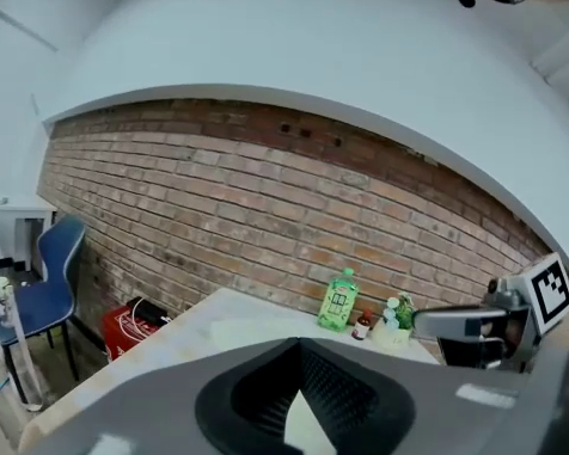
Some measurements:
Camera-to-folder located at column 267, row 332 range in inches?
I'd estimate 13.3 in.

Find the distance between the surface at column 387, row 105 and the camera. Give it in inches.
It's roughly 18.4 in from the lens.

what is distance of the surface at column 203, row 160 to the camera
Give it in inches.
Estimated at 26.7 in.

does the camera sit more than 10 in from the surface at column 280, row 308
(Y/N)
Y

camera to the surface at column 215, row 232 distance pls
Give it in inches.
Roughly 25.6 in.

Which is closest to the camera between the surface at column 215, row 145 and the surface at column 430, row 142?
Closer: the surface at column 430, row 142

